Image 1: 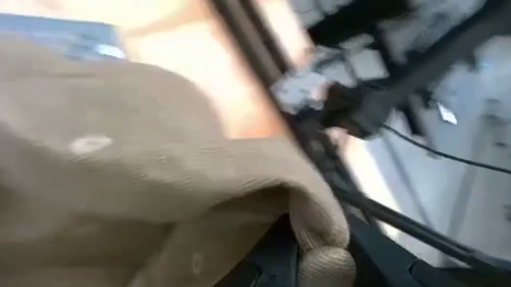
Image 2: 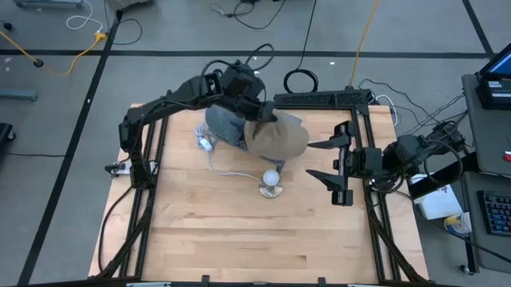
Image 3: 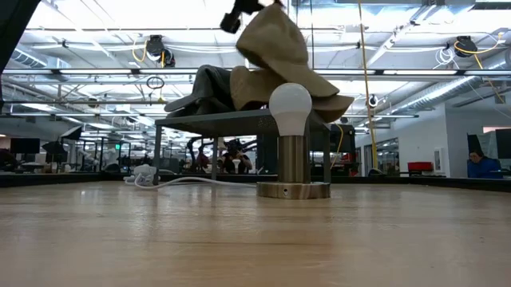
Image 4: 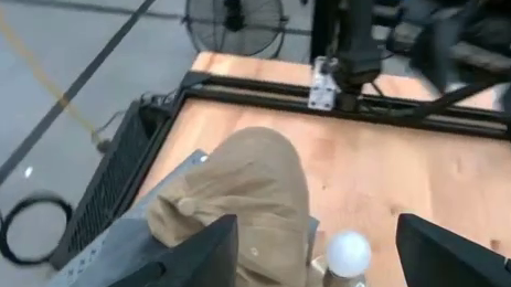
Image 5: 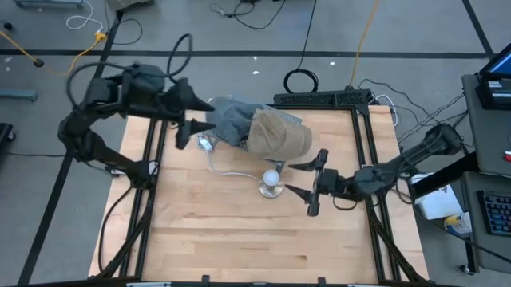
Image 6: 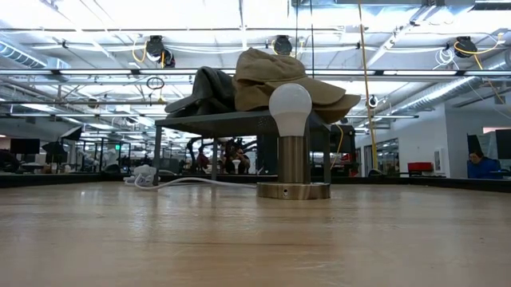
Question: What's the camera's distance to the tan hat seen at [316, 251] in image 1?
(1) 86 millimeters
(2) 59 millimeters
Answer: (1)

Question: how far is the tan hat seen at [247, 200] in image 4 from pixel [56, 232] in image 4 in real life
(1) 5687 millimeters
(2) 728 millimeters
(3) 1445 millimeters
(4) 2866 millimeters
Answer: (3)

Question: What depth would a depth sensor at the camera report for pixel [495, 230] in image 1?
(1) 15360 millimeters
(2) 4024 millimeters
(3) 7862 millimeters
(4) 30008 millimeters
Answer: (2)

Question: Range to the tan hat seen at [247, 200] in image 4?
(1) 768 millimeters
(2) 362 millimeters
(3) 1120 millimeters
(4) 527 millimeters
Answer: (2)

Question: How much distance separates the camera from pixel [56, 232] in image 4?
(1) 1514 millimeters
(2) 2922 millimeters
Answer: (1)

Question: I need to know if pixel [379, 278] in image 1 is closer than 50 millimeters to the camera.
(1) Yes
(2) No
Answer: (2)

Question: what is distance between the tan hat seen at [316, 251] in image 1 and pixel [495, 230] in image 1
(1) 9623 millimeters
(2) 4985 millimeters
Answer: (2)

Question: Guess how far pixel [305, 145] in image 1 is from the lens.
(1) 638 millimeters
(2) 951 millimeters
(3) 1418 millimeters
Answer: (1)

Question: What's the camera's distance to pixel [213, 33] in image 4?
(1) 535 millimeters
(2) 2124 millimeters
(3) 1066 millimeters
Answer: (2)

